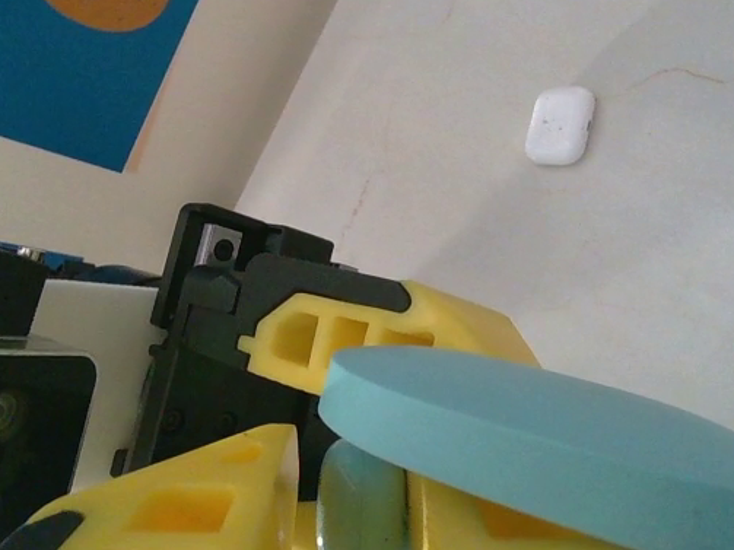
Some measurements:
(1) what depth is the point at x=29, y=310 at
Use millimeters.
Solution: About 108mm.
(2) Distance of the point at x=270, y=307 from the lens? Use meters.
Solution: About 0.122m.
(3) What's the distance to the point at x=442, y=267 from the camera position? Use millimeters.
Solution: About 494mm.
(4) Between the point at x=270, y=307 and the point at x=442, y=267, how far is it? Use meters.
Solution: About 0.382m.
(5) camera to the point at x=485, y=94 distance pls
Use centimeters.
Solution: About 49.5cm.
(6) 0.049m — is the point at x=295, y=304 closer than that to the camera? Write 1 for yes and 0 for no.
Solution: 0
